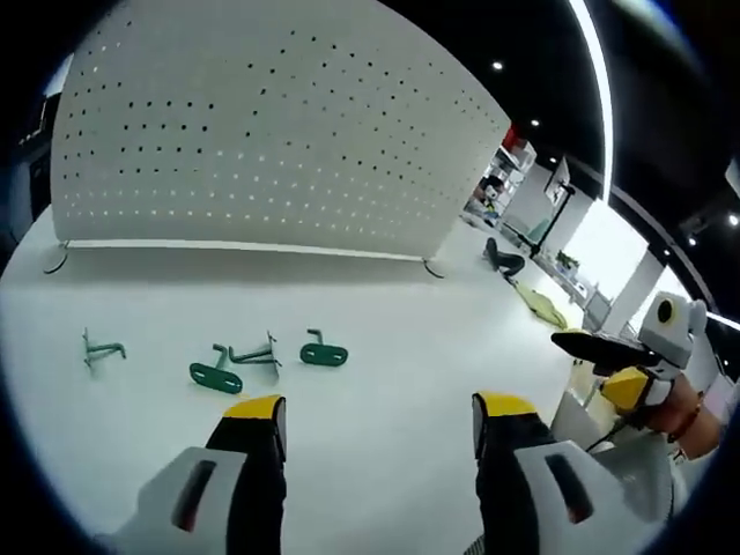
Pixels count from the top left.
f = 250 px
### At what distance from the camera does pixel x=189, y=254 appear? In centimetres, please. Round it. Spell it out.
Twenty-four centimetres.

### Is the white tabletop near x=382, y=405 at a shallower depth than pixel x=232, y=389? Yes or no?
No.

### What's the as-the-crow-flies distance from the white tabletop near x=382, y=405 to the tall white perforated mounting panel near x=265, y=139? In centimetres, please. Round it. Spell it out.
Thirty-one centimetres.

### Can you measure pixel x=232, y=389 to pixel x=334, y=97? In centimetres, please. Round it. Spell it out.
Thirty-one centimetres.

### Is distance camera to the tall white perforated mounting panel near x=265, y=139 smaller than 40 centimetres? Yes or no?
Yes.

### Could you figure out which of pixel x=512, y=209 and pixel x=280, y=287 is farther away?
Pixel x=512, y=209.

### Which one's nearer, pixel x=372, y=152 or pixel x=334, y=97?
Pixel x=334, y=97.

